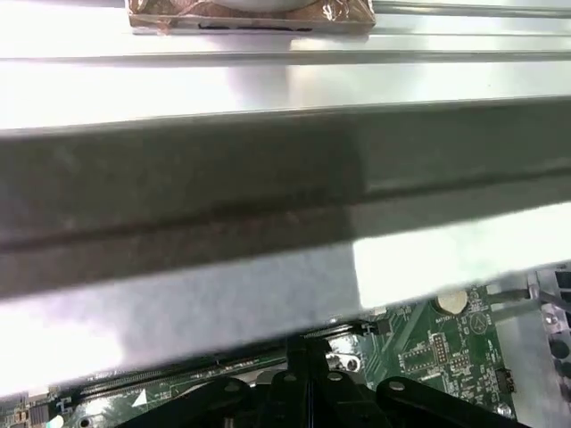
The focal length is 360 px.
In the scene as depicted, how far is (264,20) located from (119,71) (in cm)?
9.5

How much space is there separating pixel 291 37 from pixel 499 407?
0.260 metres

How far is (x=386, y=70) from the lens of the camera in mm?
248

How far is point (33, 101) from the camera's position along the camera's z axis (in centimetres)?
18.8

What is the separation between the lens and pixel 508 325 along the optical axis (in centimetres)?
23.0

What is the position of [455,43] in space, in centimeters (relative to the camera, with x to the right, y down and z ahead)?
(13.2, -13.4, 26.8)

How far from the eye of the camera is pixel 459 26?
0.273m

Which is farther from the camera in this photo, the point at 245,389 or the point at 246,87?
the point at 246,87

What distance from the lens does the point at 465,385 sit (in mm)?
199

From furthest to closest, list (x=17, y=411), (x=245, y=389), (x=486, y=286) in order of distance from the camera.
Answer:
1. (x=486, y=286)
2. (x=17, y=411)
3. (x=245, y=389)

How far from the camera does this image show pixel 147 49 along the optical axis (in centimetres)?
20.8

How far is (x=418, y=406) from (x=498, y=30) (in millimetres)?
312

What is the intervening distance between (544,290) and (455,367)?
99 millimetres

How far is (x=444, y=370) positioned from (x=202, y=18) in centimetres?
24.9

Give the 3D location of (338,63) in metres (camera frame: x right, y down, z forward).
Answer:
(0.037, -0.105, 0.239)

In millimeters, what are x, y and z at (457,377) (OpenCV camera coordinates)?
(99, 91, 199)

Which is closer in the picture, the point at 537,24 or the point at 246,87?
the point at 246,87

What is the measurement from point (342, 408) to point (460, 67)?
0.875 ft

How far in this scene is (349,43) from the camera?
0.244 meters

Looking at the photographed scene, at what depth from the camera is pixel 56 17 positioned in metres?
0.198

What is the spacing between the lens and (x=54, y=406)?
0.137 meters

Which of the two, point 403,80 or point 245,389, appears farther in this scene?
point 403,80

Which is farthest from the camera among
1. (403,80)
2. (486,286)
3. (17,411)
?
(403,80)
